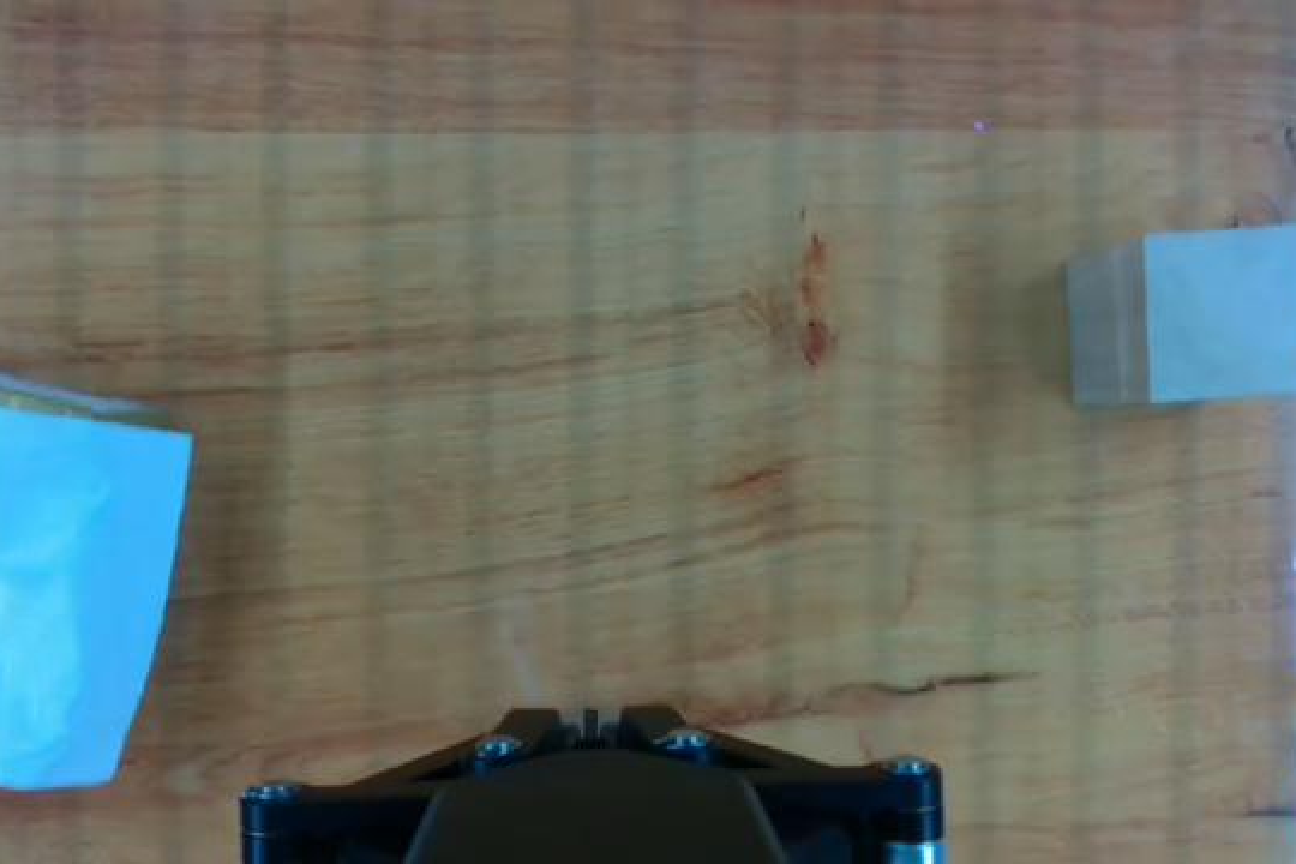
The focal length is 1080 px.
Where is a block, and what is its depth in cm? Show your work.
Location: (1196, 303)
Edges: (1187, 234), (1200, 399)
Size in pixels = sqrt((1200 - 1187)^2 + (399 - 234)^2) = 166 px
True size ≈ 5.7 cm
Depth = focal length * true size / size in pixels = 1080 * 5.7 / 166 = 37.1 cm
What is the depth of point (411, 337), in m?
0.432
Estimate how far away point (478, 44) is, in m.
0.430
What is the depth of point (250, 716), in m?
0.431
